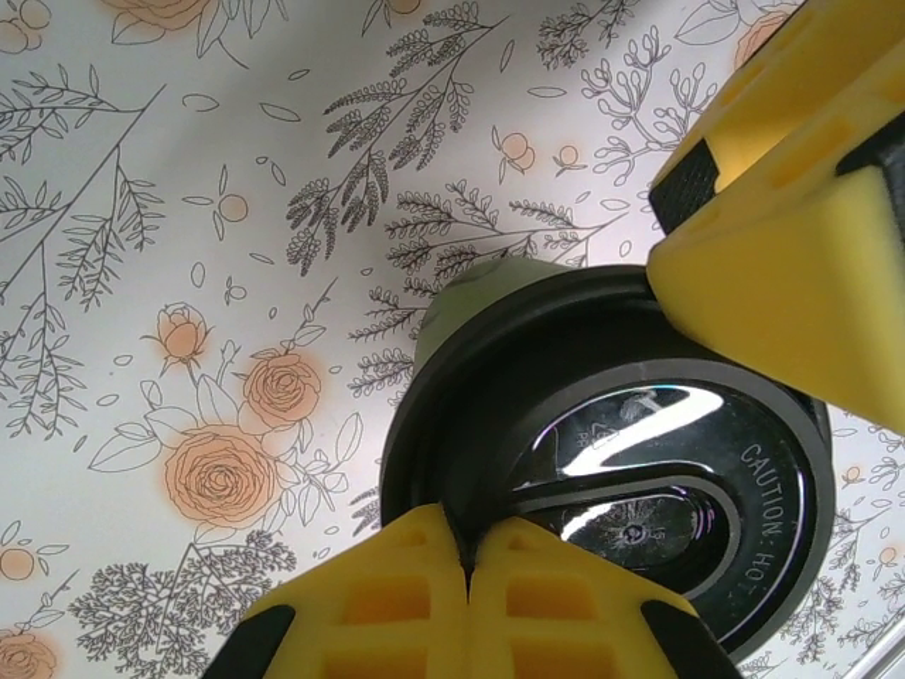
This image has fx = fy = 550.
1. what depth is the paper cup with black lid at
8.3 cm
